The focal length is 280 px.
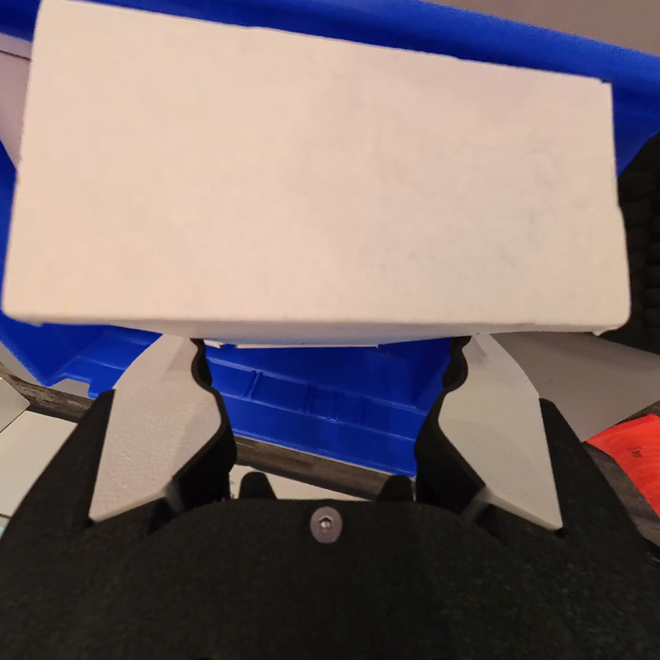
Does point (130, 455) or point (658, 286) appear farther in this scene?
point (658, 286)

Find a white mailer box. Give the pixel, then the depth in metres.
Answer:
[314,185], 0.053 metres

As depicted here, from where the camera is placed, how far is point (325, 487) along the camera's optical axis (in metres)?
2.481

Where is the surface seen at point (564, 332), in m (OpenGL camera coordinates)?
(0.183, -0.002, -0.217)

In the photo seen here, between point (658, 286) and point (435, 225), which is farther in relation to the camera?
point (658, 286)

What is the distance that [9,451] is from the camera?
2.237 meters

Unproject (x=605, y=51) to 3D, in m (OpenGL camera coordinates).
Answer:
(0.061, 0.061, -0.061)

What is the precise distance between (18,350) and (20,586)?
19.9cm

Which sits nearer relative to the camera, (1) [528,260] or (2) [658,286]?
(1) [528,260]

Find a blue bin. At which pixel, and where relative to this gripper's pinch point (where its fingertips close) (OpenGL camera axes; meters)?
(321, 410), offset (-0.005, -0.072, -0.074)

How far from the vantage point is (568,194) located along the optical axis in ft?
0.188

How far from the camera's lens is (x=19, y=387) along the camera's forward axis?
7.517 feet

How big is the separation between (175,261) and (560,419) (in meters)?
0.101

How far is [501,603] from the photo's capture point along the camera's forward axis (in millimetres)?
41

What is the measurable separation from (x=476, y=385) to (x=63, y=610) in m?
0.099

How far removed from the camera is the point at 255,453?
2399mm

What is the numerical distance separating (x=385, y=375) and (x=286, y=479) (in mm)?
2587

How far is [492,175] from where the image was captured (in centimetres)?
5.6

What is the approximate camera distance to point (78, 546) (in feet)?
0.161
